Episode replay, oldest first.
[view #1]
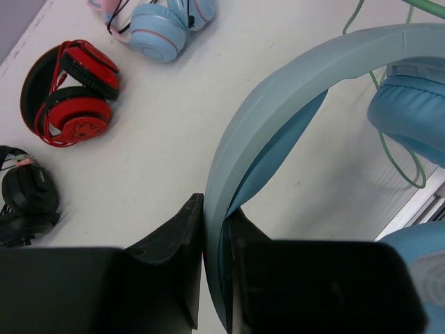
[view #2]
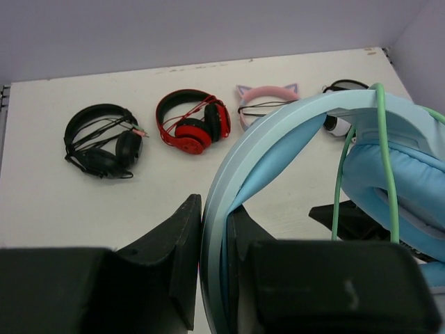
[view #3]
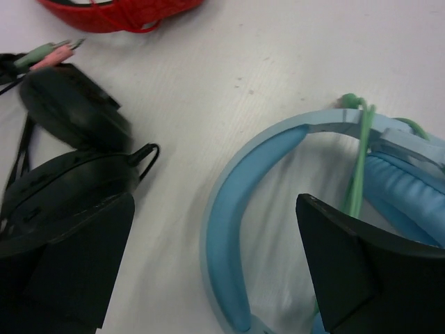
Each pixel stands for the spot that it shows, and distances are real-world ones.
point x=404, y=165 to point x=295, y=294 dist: 13.3 centimetres
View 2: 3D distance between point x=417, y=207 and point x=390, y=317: 17.5 centimetres
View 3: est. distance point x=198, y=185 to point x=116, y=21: 14.9 centimetres
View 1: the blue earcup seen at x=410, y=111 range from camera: 12.2 centimetres
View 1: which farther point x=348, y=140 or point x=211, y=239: point x=348, y=140
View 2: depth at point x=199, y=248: 12.1 centimetres
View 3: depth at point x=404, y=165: 15.5 centimetres
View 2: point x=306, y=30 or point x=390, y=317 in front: point x=390, y=317
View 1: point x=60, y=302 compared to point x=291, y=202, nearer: point x=60, y=302
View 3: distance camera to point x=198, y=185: 23.6 centimetres
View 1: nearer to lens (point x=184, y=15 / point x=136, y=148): point x=184, y=15
